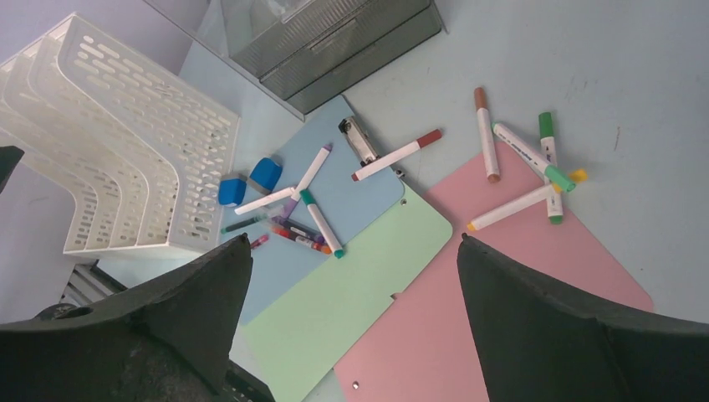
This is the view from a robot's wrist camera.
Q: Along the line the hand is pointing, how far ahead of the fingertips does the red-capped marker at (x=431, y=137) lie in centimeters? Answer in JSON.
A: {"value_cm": 25.8}
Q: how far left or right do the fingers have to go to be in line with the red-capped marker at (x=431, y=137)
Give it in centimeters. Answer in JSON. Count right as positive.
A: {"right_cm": 9.3}
